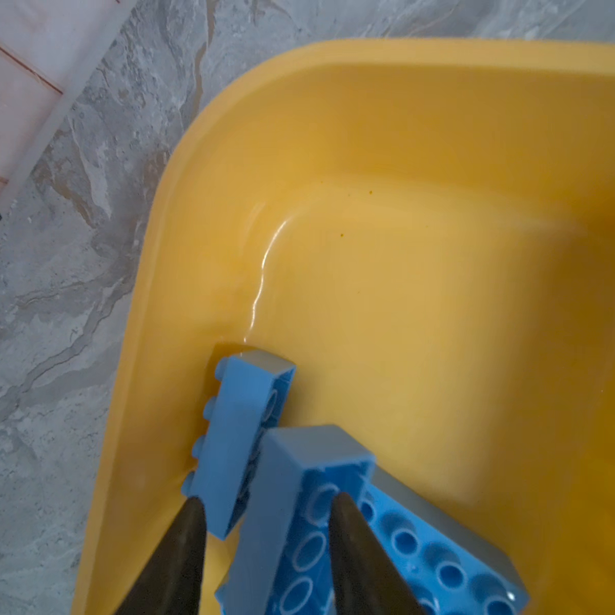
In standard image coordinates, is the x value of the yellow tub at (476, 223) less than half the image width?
no
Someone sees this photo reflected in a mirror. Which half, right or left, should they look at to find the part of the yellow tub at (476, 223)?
left
